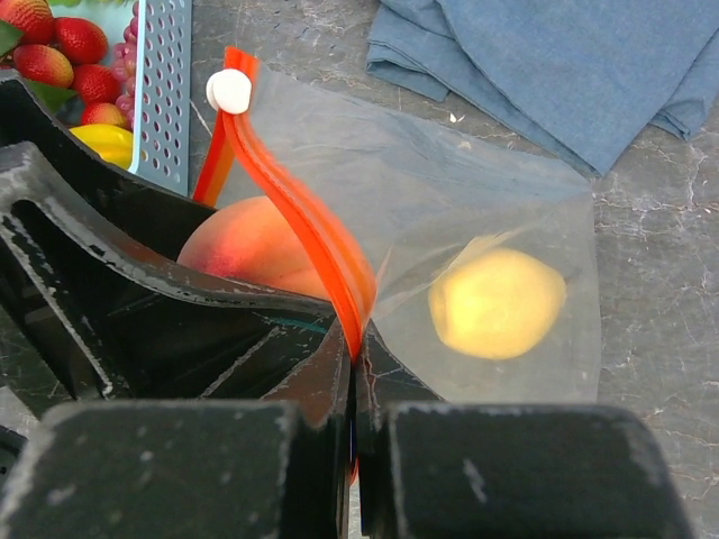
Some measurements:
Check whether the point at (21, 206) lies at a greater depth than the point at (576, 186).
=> no
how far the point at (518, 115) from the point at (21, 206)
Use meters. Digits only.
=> 0.342
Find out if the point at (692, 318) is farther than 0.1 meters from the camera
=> yes
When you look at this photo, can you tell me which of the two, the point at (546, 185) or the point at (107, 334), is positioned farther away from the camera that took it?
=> point at (546, 185)
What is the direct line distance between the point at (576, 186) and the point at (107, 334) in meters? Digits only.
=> 0.333
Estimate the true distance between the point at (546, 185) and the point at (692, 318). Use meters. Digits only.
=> 0.140
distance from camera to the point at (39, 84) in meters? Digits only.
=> 0.337
